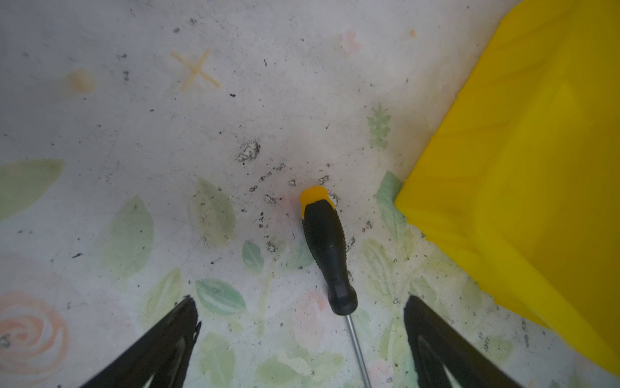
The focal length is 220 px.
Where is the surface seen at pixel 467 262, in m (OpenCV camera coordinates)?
(0.128, 0.054, 0.168)

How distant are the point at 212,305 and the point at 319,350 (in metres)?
0.086

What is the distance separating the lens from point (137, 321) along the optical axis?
0.134m

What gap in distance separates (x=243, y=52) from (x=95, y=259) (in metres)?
0.152

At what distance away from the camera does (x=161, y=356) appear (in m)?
0.072

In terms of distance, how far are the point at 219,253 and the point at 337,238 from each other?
7.9 cm

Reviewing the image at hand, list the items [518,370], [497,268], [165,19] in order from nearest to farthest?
1. [497,268]
2. [165,19]
3. [518,370]

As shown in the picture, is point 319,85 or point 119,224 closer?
point 119,224

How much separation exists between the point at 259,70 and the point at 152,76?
0.219 feet

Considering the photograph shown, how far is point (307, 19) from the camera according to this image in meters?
0.161

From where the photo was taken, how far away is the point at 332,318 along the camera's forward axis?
0.167m

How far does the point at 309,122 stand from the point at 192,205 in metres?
0.097

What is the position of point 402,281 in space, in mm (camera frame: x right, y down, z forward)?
(84, 74, 183)

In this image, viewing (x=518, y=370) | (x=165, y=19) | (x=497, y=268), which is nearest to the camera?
(x=497, y=268)

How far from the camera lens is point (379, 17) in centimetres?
17.7

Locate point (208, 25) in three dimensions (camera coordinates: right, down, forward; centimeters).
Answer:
(-6.2, -10.0, 14.4)

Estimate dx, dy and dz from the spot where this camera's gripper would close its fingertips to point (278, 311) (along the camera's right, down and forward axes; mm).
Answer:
(-17, 33, 62)

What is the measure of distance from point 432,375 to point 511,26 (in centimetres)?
25.6

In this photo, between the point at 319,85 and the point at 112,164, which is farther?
the point at 319,85

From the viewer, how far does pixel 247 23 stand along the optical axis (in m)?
0.150

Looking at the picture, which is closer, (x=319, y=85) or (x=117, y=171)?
(x=117, y=171)

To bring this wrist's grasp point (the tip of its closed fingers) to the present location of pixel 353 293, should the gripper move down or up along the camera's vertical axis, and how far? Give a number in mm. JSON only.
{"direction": "down", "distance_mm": 19}

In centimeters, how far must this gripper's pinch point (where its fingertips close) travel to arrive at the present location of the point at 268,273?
6.5

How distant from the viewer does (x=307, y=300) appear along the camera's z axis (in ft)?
0.532

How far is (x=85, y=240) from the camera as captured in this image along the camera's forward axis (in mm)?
127

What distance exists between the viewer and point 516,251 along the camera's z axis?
0.372 feet

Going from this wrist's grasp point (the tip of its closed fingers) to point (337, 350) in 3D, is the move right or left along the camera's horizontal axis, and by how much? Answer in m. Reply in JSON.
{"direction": "right", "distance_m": 0.028}
